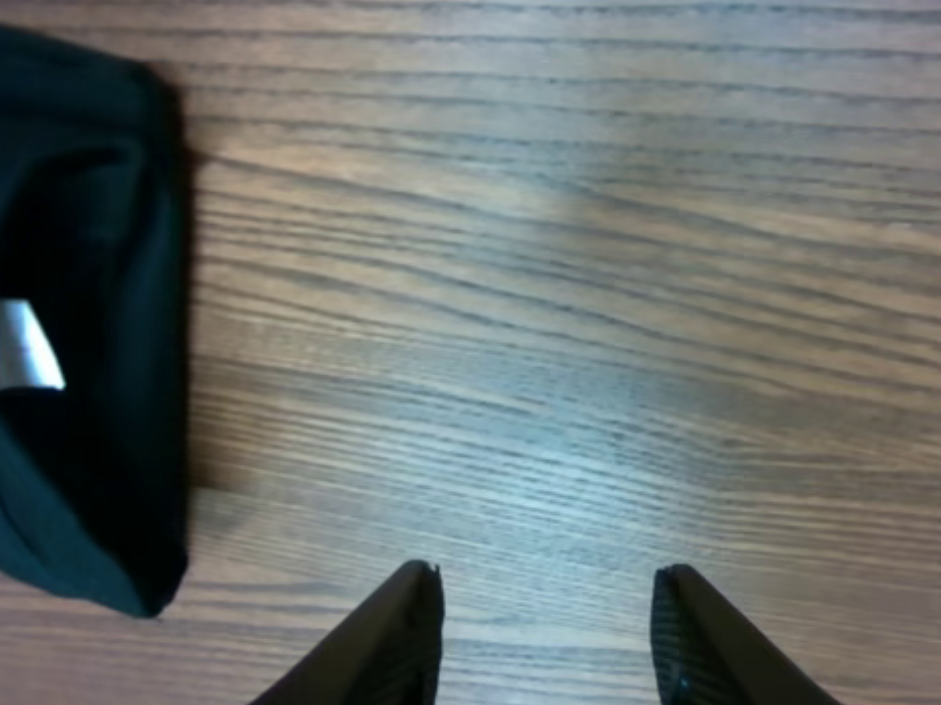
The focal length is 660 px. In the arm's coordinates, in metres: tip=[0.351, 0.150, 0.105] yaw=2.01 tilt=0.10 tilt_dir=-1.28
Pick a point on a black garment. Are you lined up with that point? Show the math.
Black garment: pixel (47, 188)
Spot straight below the gripper: (582, 324)
Offset right in the picture ~ -0.154 m
Offset up in the picture ~ 0.039 m
Picture right, in the arm's axes = (cos(yaw), sin(yaw)) = (cos(2.01), sin(2.01)) = (-0.425, 0.905)
Picture up, in the arm's axes = (-sin(yaw), cos(yaw)) = (-0.905, -0.425)
Move = offset right * picture right + offset up * picture up = -0.154 * (-0.425, 0.905) + 0.039 * (-0.905, -0.425) = (0.030, -0.156) m
Target = tip + move = (0.351, 0.150) + (0.030, -0.156) = (0.381, -0.006) m
Distance to move = sqrt(0.030**2 + (-0.156)**2) = 0.159 m
Lined up (within 0.02 m)? 0.159 >= 0.02, so no
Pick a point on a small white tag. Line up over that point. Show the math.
Small white tag: pixel (19, 361)
Spot straight below the gripper: (582, 324)
Offset right in the picture ~ -0.176 m
Offset up in the picture ~ -0.015 m
Picture right, in the arm's axes = (cos(yaw), sin(yaw)) = (cos(2.01), sin(2.01)) = (-0.425, 0.905)
Picture up, in the arm's axes = (-sin(yaw), cos(yaw)) = (-0.905, -0.425)
Move = offset right * picture right + offset up * picture up = -0.176 * (-0.425, 0.905) + (-0.015) * (-0.905, -0.425) = (0.088, -0.153) m
Target = tip + move = (0.351, 0.150) + (0.088, -0.153) = (0.439, -0.003) m
Distance to move = sqrt(0.088**2 + (-0.153)**2) = 0.177 m
Lined up before the move (within 0.02 m)? 0.177 >= 0.02, so no
